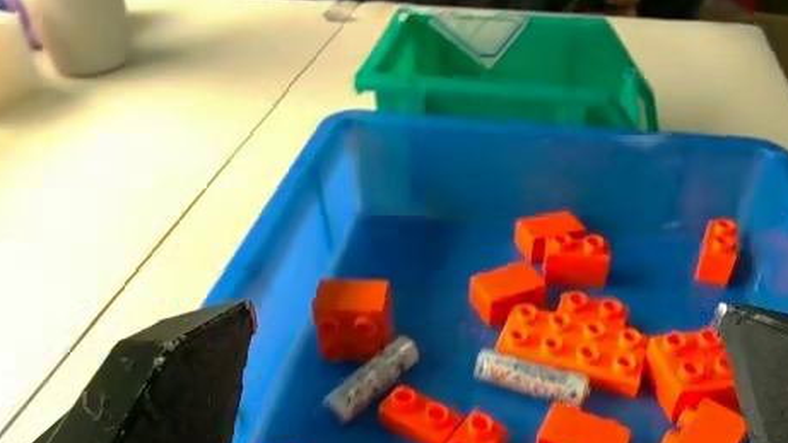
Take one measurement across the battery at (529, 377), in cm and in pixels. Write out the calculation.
Actual span ≈ 4.6 cm
Opposite edges: (475, 363), (589, 393)
Span in pixels = √((589 - 475)² + (393 - 363)²) = 118 px
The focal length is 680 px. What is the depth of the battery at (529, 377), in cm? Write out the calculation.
Distance = focal length × actual span / span in pixels = 680 × 4.6 / 118 = 26.5 cm
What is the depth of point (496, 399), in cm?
27.2
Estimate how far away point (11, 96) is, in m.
0.501
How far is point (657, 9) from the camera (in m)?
0.870
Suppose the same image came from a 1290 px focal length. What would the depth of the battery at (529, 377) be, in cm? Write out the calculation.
Distance = focal length × actual span / span in pixels = 1290 × 4.6 / 118 = 50.3 cm
